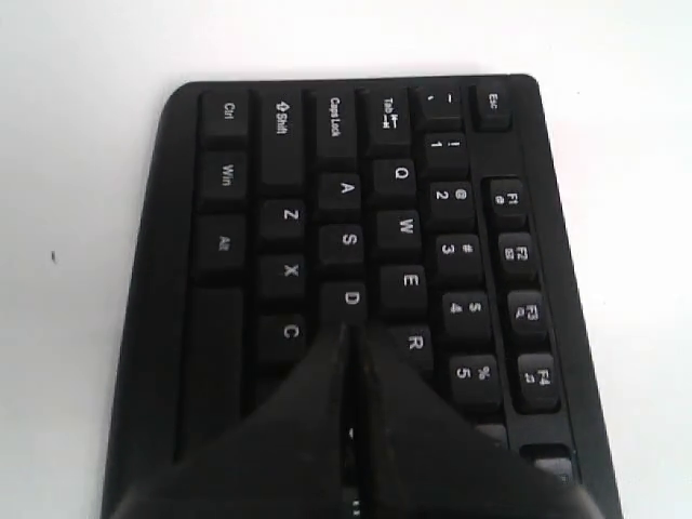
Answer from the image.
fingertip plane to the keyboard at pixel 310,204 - 7.0 centimetres
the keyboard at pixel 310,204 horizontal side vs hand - Left
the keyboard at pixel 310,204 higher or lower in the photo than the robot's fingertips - Higher
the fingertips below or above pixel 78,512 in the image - Above
